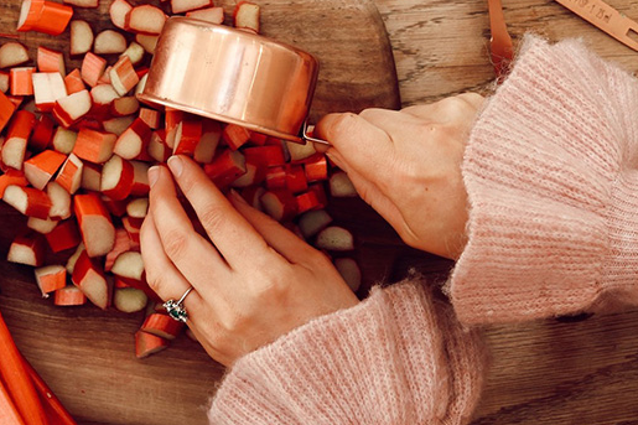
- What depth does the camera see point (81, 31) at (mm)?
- 667 mm
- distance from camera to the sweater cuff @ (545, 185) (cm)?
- 56 cm
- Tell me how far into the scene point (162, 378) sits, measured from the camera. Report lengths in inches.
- 26 in
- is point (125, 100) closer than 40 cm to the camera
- no
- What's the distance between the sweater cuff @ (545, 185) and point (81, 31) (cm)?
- 28 cm
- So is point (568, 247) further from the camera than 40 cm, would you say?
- yes
